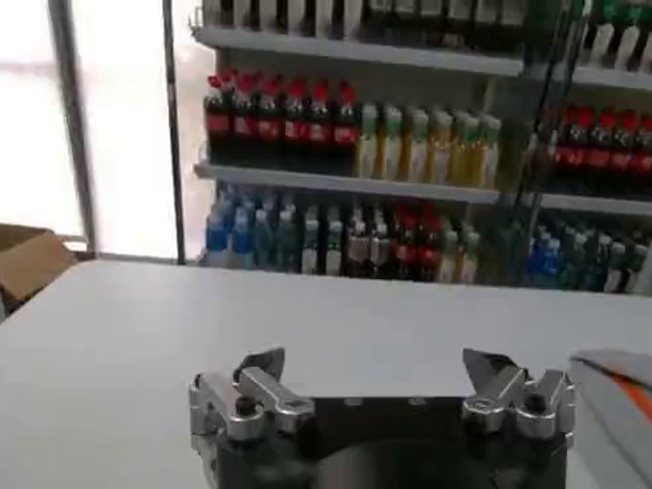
Operator: Work out how far the spot at pixel 276,225 is from the camera's viewpoint.
(A) 0.7 m (B) 1.4 m
Robot: (B) 1.4 m
Operator: Work out how far the spot at pixel 458,102 is from the camera's viewpoint.
(A) 2.8 m (B) 0.5 m (C) 0.8 m (D) 1.5 m
Robot: (D) 1.5 m
Operator: Work out how far the spot at pixel 440,331 is from the camera's viewpoint.
(A) 0.7 m (B) 0.3 m (C) 0.5 m
Robot: (C) 0.5 m
Operator: Work out how far the spot at pixel 576,277 is from the camera's viewpoint.
(A) 0.8 m (B) 3.6 m (C) 2.2 m (D) 1.4 m
Robot: (D) 1.4 m
Operator: Work out how far the spot at pixel 218,258 is from the camera's viewpoint.
(A) 1.4 m (B) 0.3 m (C) 0.6 m
Robot: (A) 1.4 m
Operator: Work out how far the spot at pixel 610,246 is from the camera's viewpoint.
(A) 1.3 m (B) 0.6 m (C) 2.9 m
Robot: (A) 1.3 m
Operator: How far is the spot at pixel 644,101 from me, looking through this camera?
(A) 1.5 m (B) 0.7 m
Robot: (A) 1.5 m
Operator: How far from the spot at pixel 458,102 is the spot at pixel 576,277?
(A) 2.2 m (B) 1.5 m (C) 1.0 m (D) 0.7 m
Robot: (D) 0.7 m
